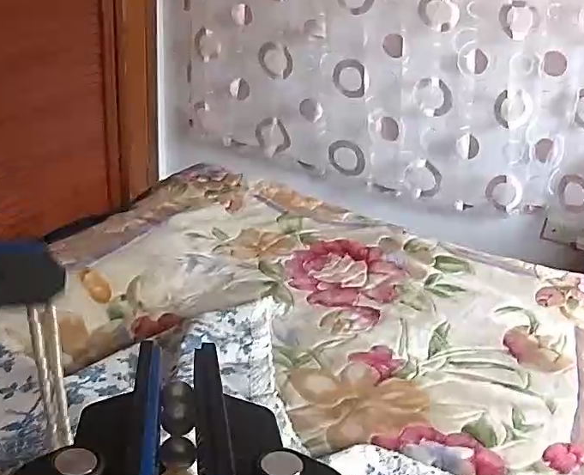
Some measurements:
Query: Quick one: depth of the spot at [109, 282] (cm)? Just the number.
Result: 99.0
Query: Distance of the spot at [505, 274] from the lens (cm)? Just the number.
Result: 123.1
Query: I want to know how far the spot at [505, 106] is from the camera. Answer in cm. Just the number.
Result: 181.1
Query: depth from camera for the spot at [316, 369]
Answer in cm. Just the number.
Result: 88.5
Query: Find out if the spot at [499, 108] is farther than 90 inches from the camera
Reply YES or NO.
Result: NO
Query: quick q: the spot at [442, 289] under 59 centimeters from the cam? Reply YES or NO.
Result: NO
